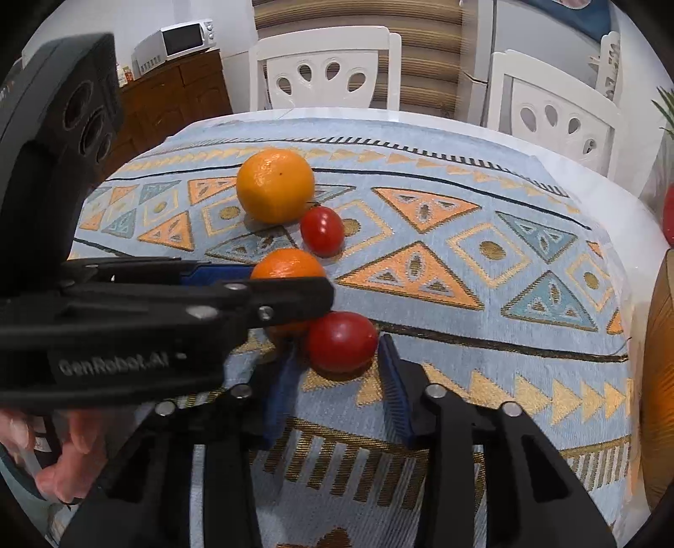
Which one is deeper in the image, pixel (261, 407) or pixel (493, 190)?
pixel (493, 190)
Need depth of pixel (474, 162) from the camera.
roughly 22.8 cm
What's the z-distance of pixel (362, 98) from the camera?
roughly 46.7 cm
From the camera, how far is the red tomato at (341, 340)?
roughly 10.6 cm
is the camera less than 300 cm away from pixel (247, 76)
yes
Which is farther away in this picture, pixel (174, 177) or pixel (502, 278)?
pixel (174, 177)
